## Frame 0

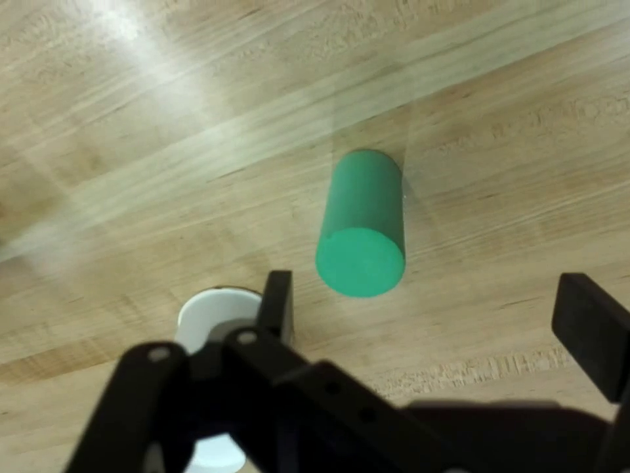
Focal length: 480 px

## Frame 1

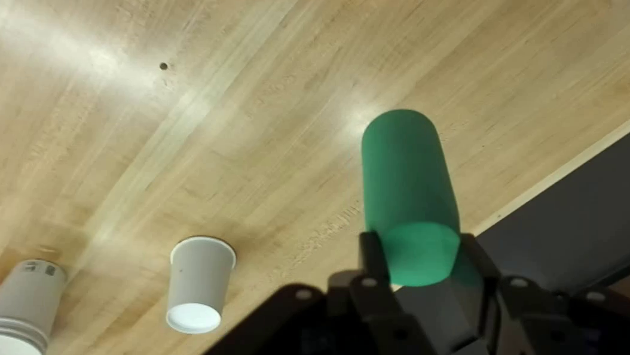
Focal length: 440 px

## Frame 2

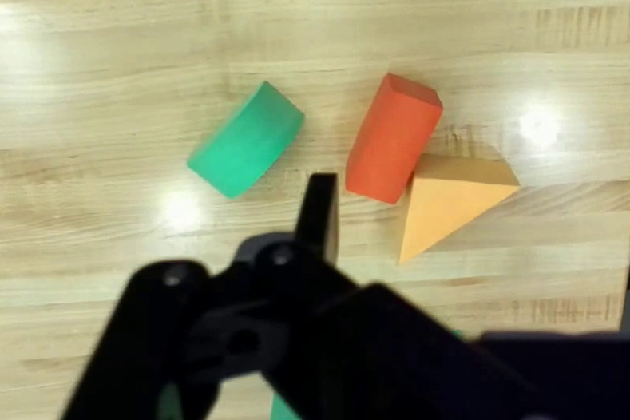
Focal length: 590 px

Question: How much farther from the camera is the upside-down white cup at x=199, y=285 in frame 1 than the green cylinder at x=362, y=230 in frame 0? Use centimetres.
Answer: 29.4

